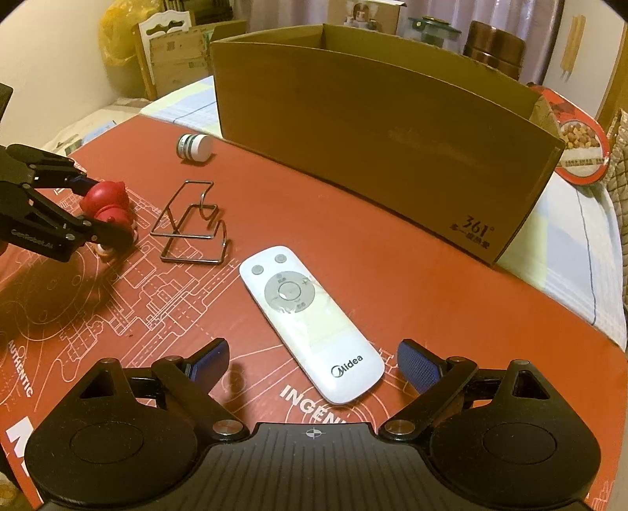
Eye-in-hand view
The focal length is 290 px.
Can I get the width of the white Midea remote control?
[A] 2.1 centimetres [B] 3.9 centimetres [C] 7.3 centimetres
B
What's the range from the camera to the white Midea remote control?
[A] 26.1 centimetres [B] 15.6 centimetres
B
